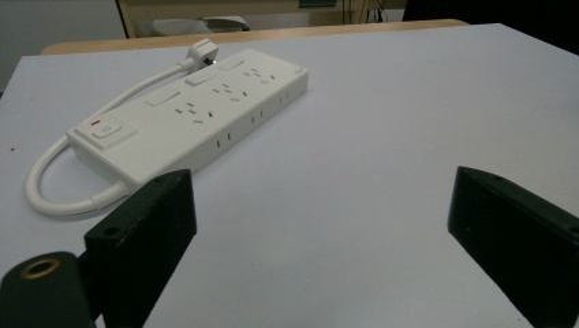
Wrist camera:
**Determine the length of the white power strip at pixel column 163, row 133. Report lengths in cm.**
About 21.6cm.

